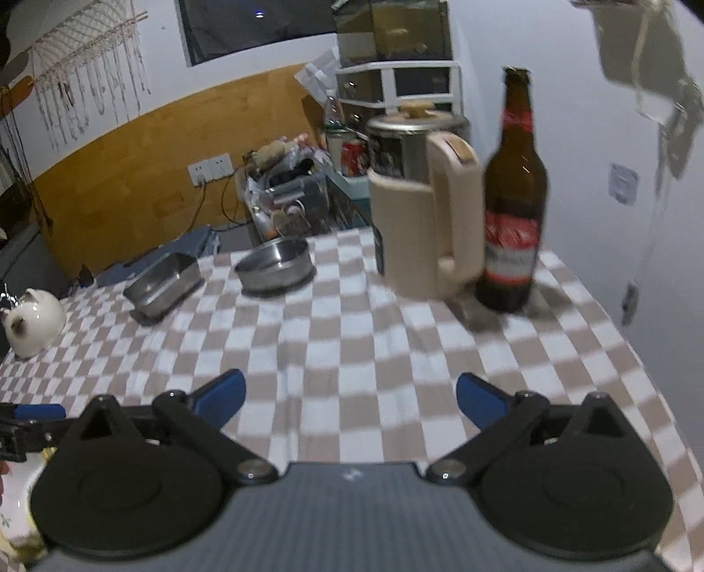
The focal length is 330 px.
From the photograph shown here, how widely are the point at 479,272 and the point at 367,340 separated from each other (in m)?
0.14

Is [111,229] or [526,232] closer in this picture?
[526,232]

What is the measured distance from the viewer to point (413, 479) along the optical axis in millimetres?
53

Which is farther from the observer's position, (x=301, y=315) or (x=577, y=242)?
(x=577, y=242)

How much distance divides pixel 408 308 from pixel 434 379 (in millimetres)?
109

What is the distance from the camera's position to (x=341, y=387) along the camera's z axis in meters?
0.32

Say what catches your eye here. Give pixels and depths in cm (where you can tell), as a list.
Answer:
- cream kettle (423, 211): 32.8 cm
- brown beer bottle (513, 198): 27.3 cm
- white cat-shaped pot (33, 319)

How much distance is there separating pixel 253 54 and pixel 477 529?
1.30m

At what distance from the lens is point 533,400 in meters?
0.08

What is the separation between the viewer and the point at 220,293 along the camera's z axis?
488mm

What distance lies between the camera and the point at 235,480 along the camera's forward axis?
0.05 m

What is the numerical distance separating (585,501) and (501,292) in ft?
1.09

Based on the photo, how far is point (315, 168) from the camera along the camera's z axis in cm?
93.1

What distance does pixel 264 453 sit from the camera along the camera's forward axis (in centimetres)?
27.4

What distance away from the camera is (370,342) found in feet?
1.19

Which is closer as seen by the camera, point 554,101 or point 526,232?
point 526,232

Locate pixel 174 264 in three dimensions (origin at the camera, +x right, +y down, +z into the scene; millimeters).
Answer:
(-327, -65, 540)

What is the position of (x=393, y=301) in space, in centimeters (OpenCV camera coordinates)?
(5.2, 0.1, 40.6)
